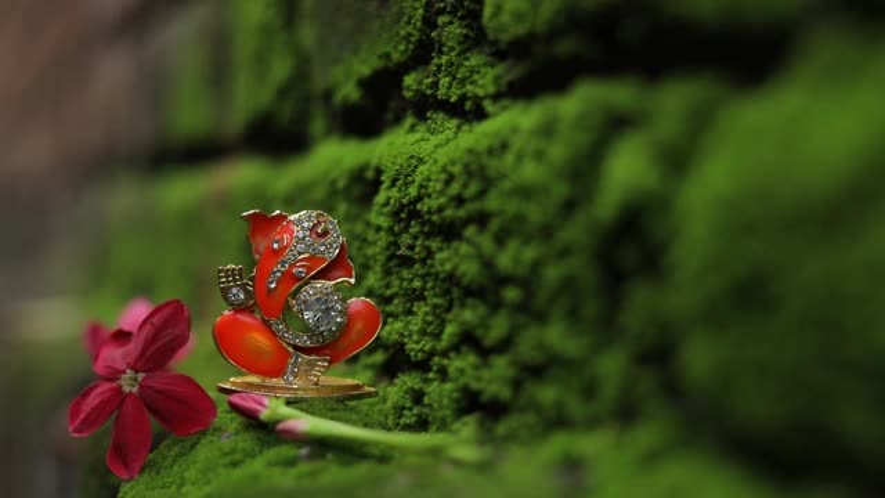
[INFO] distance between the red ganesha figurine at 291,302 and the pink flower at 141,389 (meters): 0.042
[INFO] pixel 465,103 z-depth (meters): 0.391
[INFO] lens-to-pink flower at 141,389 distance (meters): 0.411
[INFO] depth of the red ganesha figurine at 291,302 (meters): 0.407
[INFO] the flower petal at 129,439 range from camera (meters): 0.408
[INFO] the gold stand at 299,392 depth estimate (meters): 0.401
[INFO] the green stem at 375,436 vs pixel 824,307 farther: green stem at 375,436
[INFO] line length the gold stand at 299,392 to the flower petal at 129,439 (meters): 0.044
